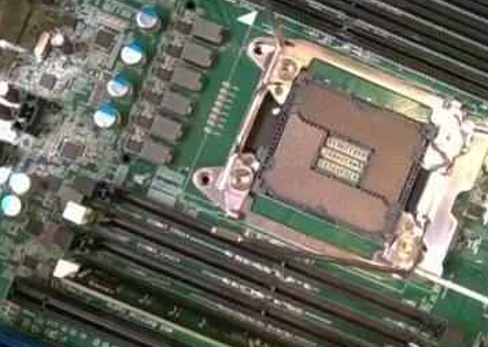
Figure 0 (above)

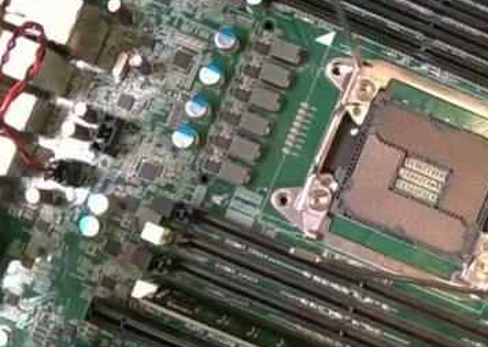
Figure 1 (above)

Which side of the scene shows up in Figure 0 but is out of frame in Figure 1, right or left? right
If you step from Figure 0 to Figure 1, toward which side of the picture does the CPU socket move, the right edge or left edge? right edge
